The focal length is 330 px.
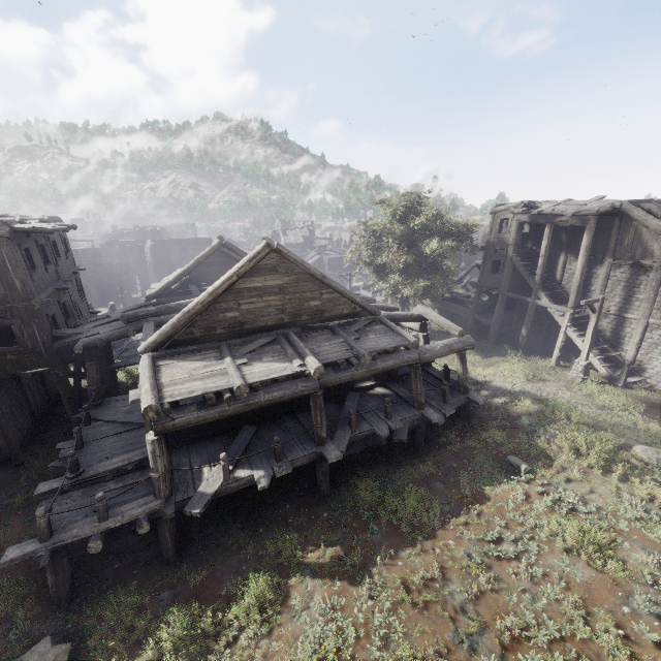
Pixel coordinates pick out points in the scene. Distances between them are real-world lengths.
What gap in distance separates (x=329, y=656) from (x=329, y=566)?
6.47ft

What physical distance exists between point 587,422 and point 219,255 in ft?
74.1

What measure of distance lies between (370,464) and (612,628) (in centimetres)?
709

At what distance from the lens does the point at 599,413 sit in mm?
14016

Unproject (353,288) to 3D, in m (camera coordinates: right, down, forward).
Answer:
(2.78, -5.00, 39.53)

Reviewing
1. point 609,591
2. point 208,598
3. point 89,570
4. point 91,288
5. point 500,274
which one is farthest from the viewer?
point 91,288

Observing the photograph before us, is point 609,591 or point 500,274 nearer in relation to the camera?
point 609,591

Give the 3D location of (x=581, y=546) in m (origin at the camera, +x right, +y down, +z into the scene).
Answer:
(6.01, 5.17, 7.90)

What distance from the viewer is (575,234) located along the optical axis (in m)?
20.7

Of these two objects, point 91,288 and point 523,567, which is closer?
point 523,567

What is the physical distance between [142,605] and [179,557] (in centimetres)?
131

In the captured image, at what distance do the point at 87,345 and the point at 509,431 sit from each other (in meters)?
16.7

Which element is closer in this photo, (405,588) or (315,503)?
(405,588)

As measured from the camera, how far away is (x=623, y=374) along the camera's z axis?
1745cm

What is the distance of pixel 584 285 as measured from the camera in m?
20.6

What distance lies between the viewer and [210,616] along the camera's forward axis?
765 centimetres

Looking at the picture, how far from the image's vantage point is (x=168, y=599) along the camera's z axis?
8.02 meters

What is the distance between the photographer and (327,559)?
8.63m

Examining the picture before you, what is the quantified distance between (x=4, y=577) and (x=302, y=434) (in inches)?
331

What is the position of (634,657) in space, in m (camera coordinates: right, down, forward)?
(5.43, 5.83, 5.90)

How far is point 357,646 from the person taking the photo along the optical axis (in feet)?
22.0

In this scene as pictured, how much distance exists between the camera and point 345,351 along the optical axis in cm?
1114

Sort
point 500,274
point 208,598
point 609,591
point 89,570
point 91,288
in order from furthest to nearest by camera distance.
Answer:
point 91,288
point 500,274
point 89,570
point 208,598
point 609,591
